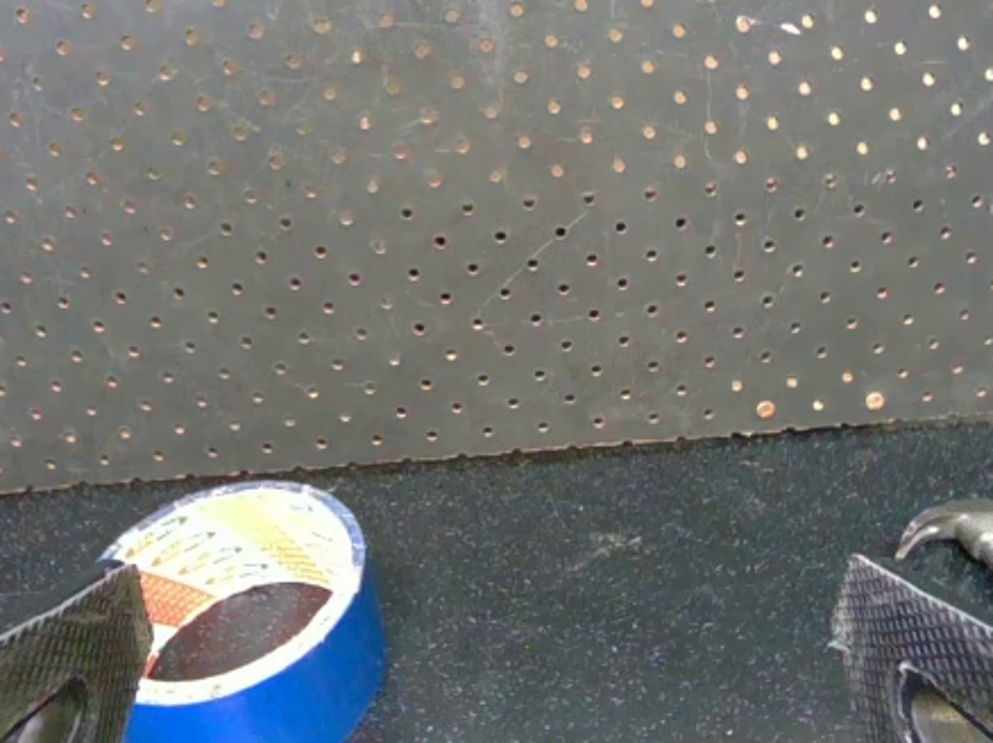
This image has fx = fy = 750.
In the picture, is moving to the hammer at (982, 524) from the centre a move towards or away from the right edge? towards
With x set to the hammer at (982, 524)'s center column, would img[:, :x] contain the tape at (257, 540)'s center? yes
